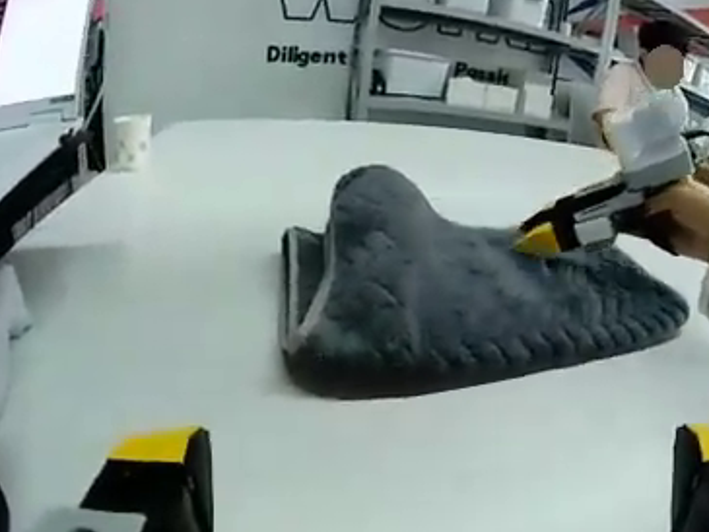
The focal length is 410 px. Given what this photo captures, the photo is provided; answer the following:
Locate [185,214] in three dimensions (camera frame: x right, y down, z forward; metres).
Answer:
(-0.212, -0.061, 0.478)

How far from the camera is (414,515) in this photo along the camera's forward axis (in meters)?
0.17

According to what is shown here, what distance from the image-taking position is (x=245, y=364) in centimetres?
26.4

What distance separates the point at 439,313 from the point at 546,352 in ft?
0.27

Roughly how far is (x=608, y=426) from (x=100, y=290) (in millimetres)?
418

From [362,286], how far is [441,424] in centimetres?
9.7

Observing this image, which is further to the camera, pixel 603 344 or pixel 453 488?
pixel 603 344

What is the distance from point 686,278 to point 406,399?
405 mm

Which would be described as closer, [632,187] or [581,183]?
[632,187]

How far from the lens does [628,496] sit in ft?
0.53

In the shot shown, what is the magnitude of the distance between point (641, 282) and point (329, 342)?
0.989 feet

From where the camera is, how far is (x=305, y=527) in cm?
16.5

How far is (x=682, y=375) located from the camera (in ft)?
0.79

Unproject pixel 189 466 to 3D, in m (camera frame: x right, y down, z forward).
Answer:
(-0.044, 0.049, 0.089)

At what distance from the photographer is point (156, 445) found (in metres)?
0.09

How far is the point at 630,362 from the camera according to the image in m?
0.26

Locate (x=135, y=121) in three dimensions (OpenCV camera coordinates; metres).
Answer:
(-0.384, -0.234, 0.595)

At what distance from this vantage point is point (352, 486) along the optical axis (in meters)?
0.19

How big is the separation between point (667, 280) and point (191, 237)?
54.3 centimetres

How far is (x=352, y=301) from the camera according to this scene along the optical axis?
0.824 ft

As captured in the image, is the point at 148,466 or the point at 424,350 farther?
the point at 424,350

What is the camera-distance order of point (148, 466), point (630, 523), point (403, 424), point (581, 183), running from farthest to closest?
point (581, 183) > point (403, 424) > point (630, 523) > point (148, 466)

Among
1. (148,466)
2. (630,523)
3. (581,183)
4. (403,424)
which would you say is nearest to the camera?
(148,466)
